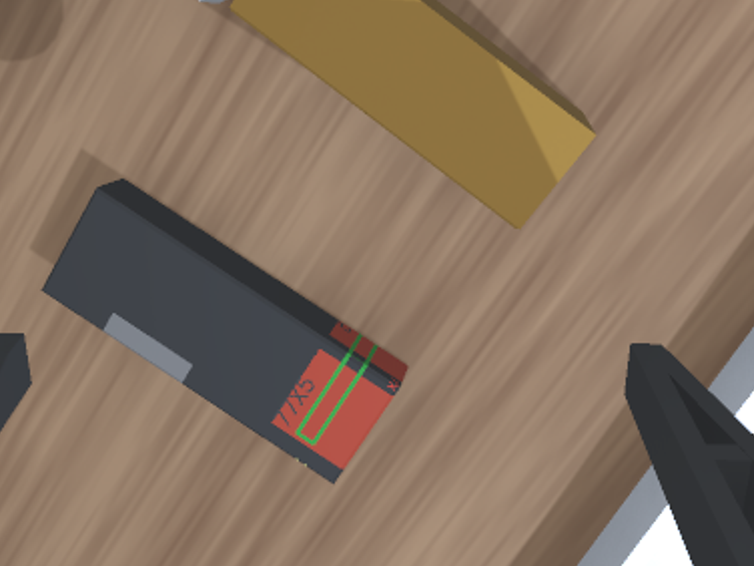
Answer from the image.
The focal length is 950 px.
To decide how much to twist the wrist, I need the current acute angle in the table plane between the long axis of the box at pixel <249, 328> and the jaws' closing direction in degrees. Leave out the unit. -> 31
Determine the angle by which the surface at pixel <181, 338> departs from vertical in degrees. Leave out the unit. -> 90
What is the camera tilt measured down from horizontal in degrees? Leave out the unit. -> 73
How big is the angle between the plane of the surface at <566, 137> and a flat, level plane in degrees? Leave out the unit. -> 0
